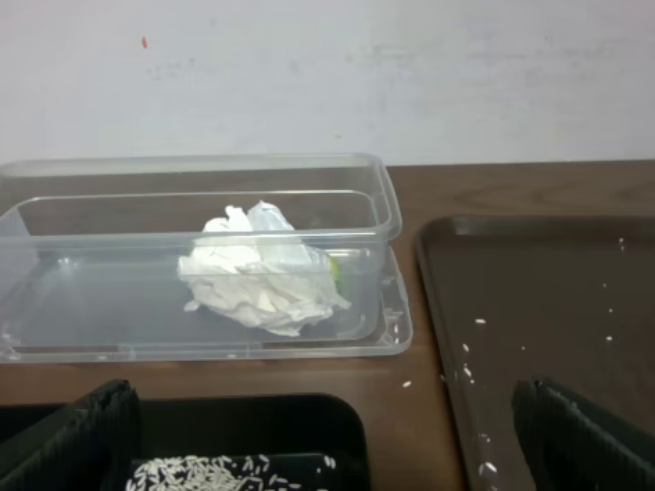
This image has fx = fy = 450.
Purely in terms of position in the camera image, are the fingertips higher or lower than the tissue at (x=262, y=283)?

In the camera image, the fingertips appear lower than the tissue at (x=262, y=283).

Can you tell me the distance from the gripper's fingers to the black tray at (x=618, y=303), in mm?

Measured at the fingertips, my distance to the black tray at (x=618, y=303) is 358 mm.

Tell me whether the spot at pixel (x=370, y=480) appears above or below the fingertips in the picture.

In the picture, the spot at pixel (x=370, y=480) is below the fingertips.

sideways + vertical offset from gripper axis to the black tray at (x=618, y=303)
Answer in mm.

The sideways and vertical offset from the gripper's axis to the black tray at (x=618, y=303) is 238 mm right and 131 mm down.

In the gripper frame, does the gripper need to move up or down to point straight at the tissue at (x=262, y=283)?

For pointing at the tissue at (x=262, y=283), the required vertical shift in the end effector's frame is down.

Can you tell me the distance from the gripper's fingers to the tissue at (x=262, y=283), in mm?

Measured at the fingertips, my distance to the tissue at (x=262, y=283) is 229 mm.

